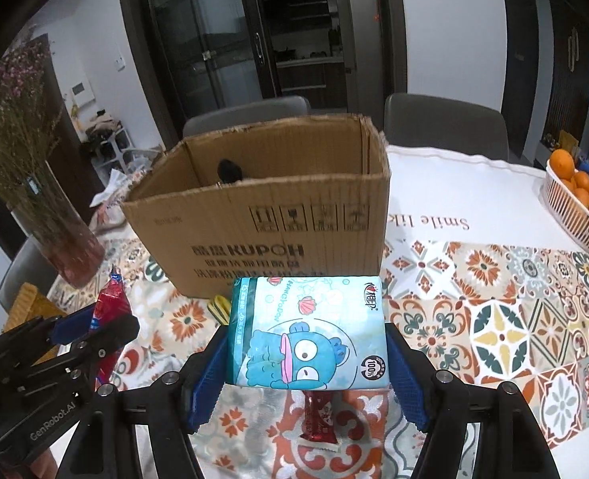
<question>Give me the direct distance from the open brown cardboard box @ 270,215 to the flower-tile cloth @ 501,330. Reply in plain English.</question>
<answer>Roughly 26.6 centimetres in a straight line.</answer>
<question>What's the depth of the dark red snack wrapper @ 320,417 in this frame? Reply in plain English.</question>
<answer>I'd say 15.8 centimetres.</answer>
<question>distance camera the open brown cardboard box @ 270,215
Reply in plain English.</question>
<answer>Close to 16.9 centimetres.</answer>
<question>Determine whether the flower-tile cloth @ 501,330 or the shiny red snack bag @ 110,303 is closer to the camera. Reply in plain English.</question>
<answer>The shiny red snack bag is closest.</answer>
<question>What's the range from the camera to point 372,227? Reply in plain English.</question>
<answer>Roughly 16.4 centimetres from the viewpoint.</answer>
<question>How much distance separates the camera from point 329,416? Reply in plain English.</question>
<answer>About 15.8 centimetres from the camera.</answer>
